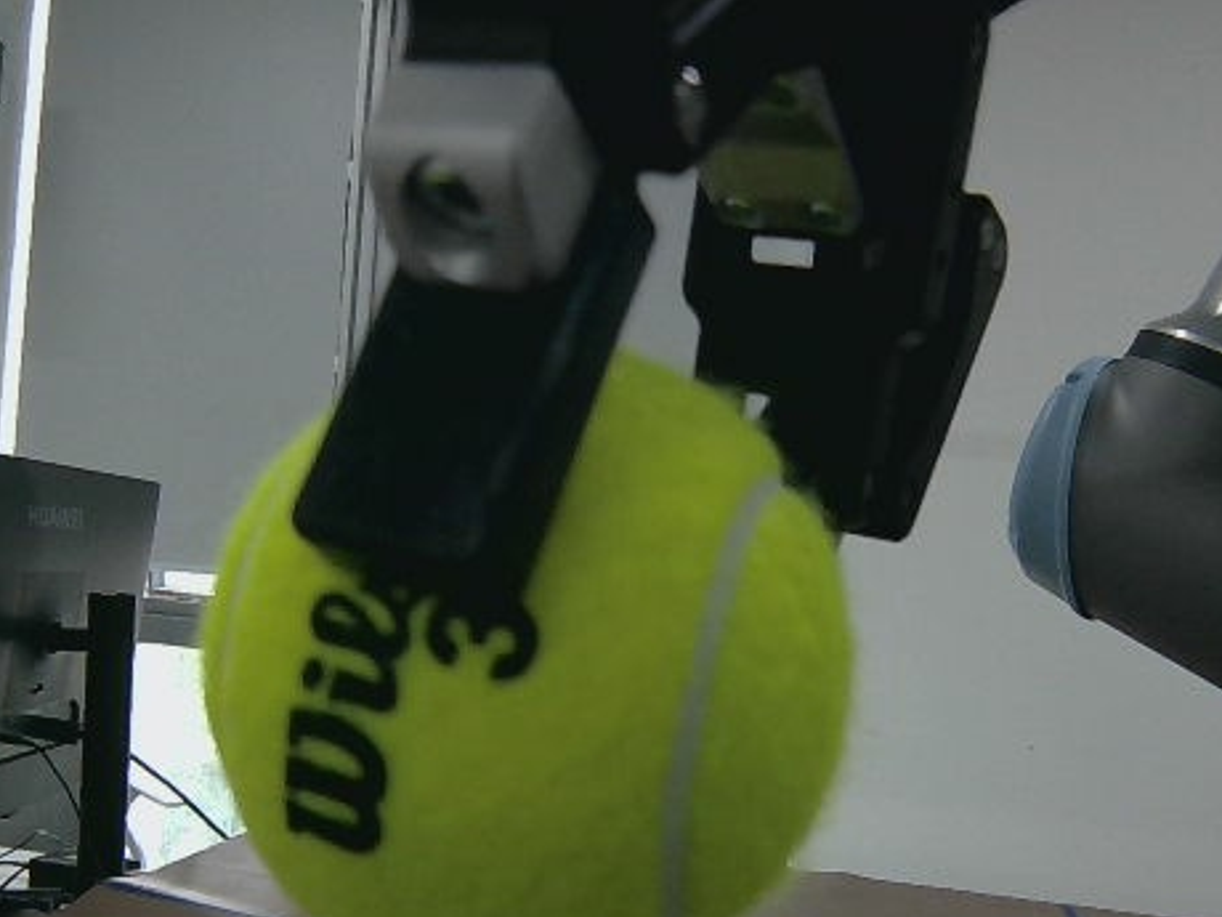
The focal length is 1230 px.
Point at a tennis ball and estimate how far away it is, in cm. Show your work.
Location: (535, 790)
Edges: (224, 762), (846, 621)
Size in pixels = sqrt((846 - 224)^2 + (762 - 621)^2) = 638 px
True size: about 6.0 cm
Distance = focal length * true size / size in pixels = 1230 * 6.0 / 638 = 11.6 cm
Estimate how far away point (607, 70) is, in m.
0.096
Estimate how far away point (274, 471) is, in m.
0.115
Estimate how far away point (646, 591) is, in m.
0.106
